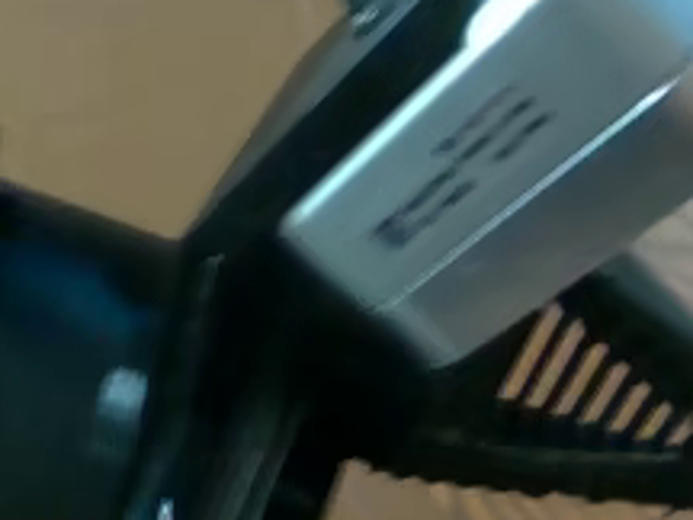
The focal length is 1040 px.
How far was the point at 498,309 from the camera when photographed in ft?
0.37

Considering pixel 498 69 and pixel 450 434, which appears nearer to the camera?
pixel 498 69

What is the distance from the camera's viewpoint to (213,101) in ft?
2.96

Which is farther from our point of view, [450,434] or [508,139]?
[450,434]

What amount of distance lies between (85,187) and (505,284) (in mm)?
814

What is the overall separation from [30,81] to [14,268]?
2.489ft

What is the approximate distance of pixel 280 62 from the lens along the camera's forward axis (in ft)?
3.00

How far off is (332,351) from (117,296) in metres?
0.03

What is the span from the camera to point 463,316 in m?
0.12

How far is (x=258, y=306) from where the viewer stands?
130mm

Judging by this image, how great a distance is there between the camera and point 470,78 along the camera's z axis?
99 mm

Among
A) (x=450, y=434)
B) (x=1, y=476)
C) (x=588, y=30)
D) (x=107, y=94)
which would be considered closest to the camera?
(x=588, y=30)

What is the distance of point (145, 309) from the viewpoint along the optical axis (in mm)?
143

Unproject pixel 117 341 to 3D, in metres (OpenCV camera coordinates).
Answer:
(-0.031, 0.011, 0.139)

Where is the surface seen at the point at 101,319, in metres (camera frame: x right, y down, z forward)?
(-0.034, 0.008, 0.140)

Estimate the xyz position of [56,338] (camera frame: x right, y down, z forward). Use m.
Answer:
(-0.040, 0.011, 0.138)

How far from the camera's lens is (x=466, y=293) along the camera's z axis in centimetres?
11.2

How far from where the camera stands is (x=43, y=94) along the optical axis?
858 millimetres

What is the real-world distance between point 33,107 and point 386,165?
0.81 m

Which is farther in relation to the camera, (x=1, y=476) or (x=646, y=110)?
(x=1, y=476)

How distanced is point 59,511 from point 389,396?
0.05 meters

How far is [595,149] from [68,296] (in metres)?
0.07

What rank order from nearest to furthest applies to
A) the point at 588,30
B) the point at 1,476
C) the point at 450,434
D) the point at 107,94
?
the point at 588,30 → the point at 1,476 → the point at 450,434 → the point at 107,94
